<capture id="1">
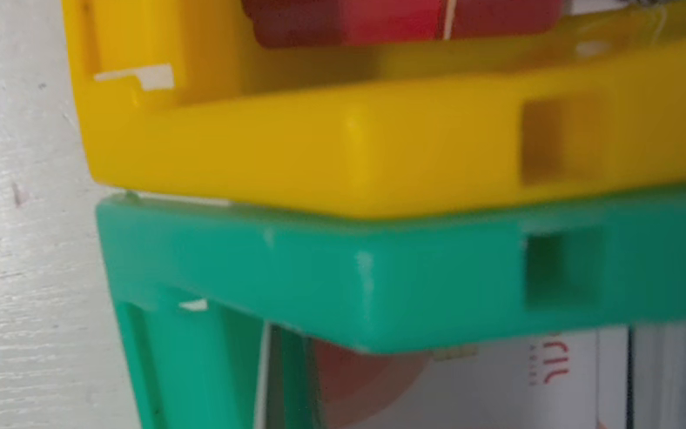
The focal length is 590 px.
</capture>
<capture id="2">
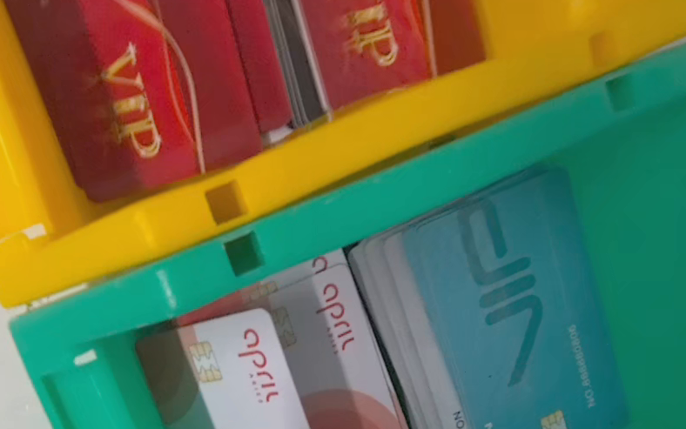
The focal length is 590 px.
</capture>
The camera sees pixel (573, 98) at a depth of 13.8 cm.
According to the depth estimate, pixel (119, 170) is 16.6 cm from the camera.
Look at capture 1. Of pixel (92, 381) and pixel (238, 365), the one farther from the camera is pixel (92, 381).
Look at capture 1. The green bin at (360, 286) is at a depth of 5.2 cm.
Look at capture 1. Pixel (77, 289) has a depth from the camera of 12.7 cm.
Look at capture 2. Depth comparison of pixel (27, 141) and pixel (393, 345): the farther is pixel (393, 345).
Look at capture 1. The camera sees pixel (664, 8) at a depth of 11.5 cm.
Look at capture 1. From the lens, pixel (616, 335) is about 12.1 cm away.
